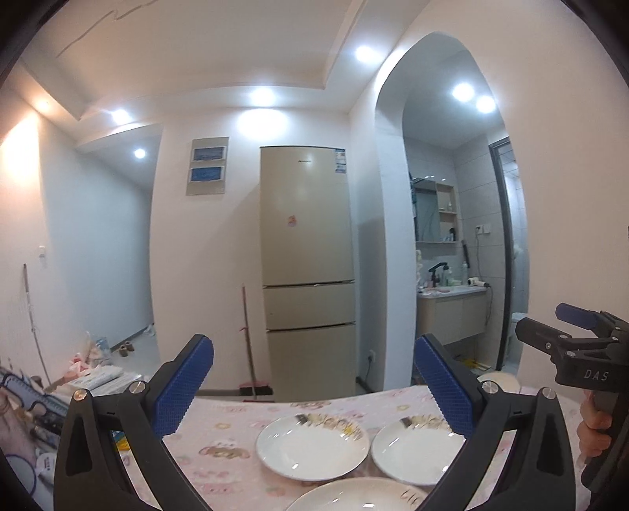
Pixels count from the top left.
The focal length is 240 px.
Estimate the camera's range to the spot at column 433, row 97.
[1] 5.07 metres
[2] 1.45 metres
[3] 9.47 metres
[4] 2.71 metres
2
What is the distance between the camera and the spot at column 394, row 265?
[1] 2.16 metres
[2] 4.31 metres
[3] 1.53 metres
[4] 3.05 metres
3
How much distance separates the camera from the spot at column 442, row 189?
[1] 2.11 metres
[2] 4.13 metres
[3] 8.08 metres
1
